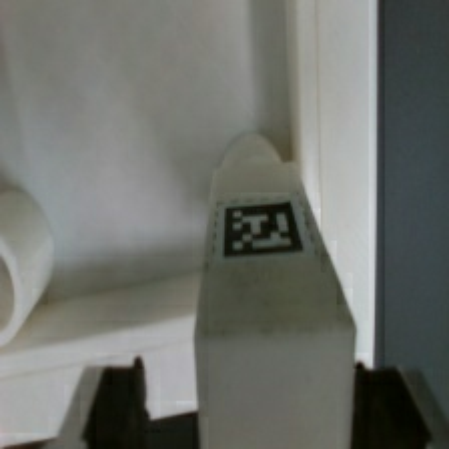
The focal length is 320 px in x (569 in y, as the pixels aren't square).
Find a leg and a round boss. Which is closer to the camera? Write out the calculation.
Leg: at (271, 321), depth ≈ 6.4 cm
Round boss: at (17, 261), depth ≈ 13.0 cm
Comparison: 6.4 < 13.0
Closer: leg
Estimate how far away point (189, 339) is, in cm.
13.7
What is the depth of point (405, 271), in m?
0.158
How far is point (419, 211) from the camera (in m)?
0.152
